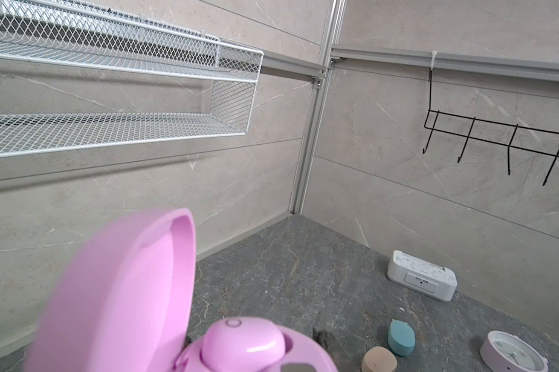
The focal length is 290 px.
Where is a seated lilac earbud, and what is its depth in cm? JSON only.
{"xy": [243, 343], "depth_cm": 6.9}
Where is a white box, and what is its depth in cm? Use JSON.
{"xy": [416, 274], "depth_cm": 66.0}
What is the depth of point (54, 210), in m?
0.41
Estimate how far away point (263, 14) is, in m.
0.61
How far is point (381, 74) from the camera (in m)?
0.78
